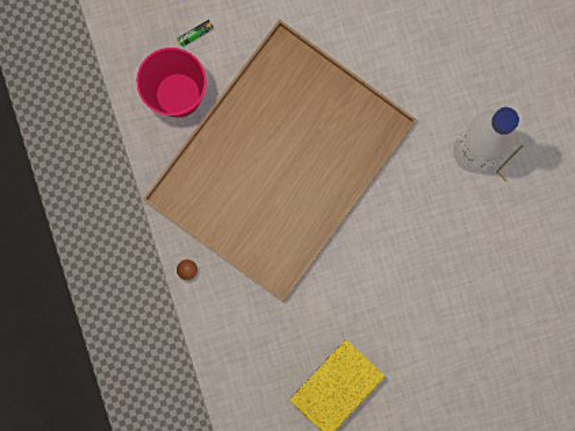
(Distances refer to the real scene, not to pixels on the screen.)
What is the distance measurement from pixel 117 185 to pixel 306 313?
780 mm

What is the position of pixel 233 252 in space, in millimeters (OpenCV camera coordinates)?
(-72, 49, 1489)

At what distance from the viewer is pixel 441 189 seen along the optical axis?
1498 millimetres

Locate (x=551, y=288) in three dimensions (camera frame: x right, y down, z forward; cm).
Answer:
(35.9, 10.0, 148.3)

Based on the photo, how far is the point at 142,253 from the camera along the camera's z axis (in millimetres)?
2141

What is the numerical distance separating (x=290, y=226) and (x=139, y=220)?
2.346ft

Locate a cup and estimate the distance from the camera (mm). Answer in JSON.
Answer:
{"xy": [171, 82], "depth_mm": 1512}

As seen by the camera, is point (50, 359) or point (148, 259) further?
point (148, 259)

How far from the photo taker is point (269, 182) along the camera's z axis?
149.8cm

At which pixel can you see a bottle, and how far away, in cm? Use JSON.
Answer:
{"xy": [485, 139], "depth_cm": 133.4}

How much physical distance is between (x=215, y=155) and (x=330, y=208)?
0.171 metres

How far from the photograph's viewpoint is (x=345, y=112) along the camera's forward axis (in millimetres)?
1507

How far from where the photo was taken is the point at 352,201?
1494 mm

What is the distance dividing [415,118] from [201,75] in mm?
290

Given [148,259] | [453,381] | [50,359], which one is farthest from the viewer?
[148,259]

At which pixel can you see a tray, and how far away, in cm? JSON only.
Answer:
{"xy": [280, 159], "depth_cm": 150.1}

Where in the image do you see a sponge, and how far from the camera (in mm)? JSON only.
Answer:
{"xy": [336, 388], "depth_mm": 1446}

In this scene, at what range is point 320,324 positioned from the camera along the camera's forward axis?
4.859 feet

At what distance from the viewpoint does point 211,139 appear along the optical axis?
150.5 cm

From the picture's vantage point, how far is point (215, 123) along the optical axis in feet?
4.944
